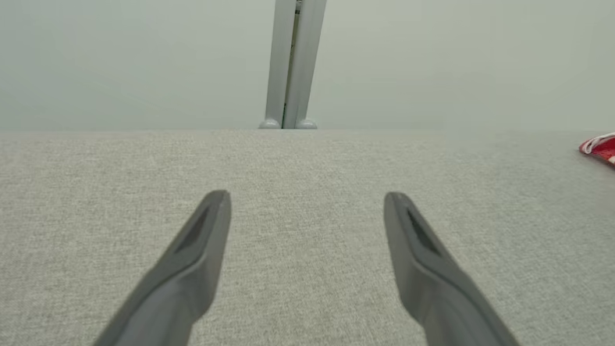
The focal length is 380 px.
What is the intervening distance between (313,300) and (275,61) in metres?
0.50

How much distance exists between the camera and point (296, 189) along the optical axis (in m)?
0.27

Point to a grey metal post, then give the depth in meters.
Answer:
[307,25], 0.607 meters

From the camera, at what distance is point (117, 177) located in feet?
0.83

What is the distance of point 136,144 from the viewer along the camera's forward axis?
0.30 metres

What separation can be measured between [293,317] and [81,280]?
0.337 feet

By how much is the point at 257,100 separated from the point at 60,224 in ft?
1.54

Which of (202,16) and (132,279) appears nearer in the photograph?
(132,279)

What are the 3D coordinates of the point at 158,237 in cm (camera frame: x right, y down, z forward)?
(-8.2, 3.6, 20.8)

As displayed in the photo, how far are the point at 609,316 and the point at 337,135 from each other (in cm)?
24.5

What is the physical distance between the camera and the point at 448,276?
7.7 centimetres

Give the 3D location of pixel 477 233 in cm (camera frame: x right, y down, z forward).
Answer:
(11.3, 4.0, 25.5)

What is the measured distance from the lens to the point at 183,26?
0.55 m

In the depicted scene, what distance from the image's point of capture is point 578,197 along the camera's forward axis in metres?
0.32

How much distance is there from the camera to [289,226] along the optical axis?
0.23 meters

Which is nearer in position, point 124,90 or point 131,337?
point 131,337

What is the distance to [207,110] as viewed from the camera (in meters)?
0.63

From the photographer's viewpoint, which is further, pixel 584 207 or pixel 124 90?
pixel 124 90
